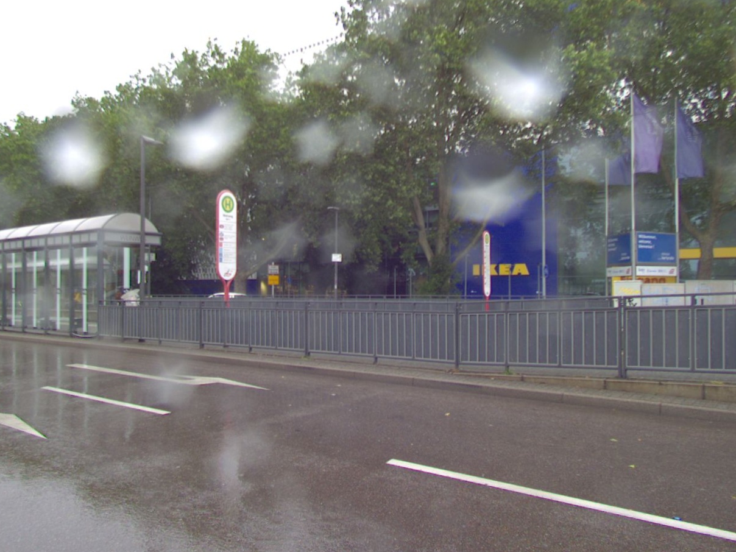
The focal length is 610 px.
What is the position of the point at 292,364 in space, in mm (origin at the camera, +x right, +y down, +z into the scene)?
(-1239, 1397, 9756)

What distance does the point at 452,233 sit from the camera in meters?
35.3

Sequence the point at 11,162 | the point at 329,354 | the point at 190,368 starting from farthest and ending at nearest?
the point at 11,162 > the point at 190,368 > the point at 329,354

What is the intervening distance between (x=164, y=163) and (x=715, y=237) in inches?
1345

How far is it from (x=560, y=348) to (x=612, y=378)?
0.67 metres

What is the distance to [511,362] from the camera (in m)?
8.26

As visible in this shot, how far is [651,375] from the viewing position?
745cm

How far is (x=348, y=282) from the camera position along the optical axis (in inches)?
2349

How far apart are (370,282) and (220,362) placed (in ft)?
162

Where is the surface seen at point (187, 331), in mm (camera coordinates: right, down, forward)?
(-3749, 1123, 12297)

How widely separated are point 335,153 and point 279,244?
16.5m

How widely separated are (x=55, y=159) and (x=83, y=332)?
43617 mm

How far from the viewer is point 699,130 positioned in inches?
1486

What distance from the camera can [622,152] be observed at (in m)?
33.7

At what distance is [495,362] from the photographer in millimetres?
8350

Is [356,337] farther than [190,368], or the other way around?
[190,368]

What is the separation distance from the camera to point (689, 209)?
3755 centimetres

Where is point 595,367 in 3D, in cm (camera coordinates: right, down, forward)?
(273, 107, 766)

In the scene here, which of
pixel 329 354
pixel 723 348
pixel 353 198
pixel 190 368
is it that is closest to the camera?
pixel 723 348

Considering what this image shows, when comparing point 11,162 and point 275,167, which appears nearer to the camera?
point 275,167

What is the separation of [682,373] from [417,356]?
11.1ft

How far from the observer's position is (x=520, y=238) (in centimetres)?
6006

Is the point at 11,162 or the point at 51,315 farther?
the point at 11,162
